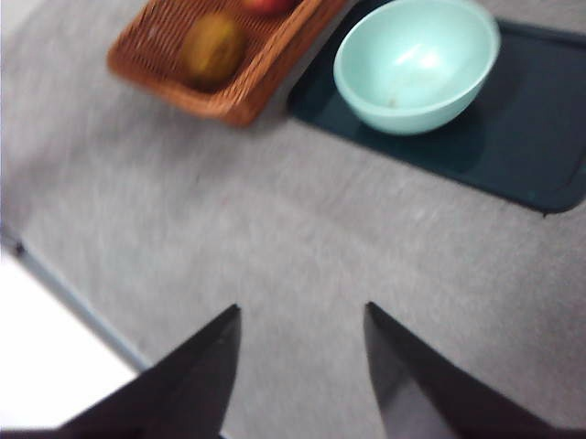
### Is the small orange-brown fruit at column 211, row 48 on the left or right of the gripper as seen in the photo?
left

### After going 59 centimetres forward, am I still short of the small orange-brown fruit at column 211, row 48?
no

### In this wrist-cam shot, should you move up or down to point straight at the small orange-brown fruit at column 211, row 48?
up

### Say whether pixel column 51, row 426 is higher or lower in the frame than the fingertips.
lower

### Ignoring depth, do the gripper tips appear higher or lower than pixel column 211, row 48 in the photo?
lower

